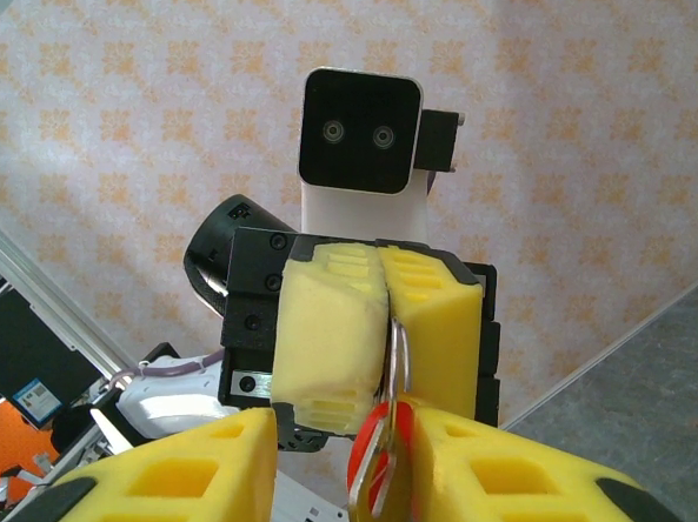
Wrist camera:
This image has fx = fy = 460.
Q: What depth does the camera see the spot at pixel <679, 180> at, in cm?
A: The camera is separated from the spot at pixel <679, 180> by 68.5 cm.
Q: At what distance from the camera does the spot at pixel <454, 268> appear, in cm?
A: Looking through the camera, the spot at pixel <454, 268> is about 13.3 cm away.
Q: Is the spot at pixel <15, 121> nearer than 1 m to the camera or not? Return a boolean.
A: true
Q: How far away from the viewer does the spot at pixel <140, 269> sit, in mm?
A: Looking through the camera, the spot at pixel <140, 269> is about 715 mm away.
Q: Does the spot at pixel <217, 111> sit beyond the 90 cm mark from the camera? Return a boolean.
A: false
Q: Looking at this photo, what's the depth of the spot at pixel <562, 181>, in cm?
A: From the lens, the spot at pixel <562, 181> is about 68.6 cm away.
